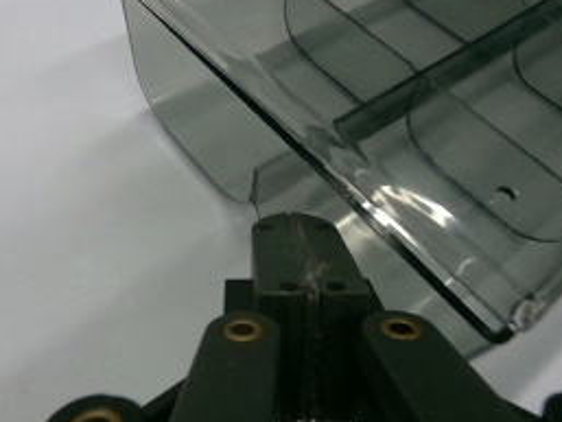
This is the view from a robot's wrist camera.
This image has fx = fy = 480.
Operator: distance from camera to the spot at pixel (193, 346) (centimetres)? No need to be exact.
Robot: 12
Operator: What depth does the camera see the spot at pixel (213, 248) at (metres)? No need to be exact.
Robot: 0.13
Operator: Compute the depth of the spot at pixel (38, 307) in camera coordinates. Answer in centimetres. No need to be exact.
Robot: 12
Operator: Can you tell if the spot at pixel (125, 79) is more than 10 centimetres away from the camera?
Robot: yep
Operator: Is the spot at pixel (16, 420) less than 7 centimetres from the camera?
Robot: nope
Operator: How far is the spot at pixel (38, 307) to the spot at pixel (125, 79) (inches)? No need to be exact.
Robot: 3
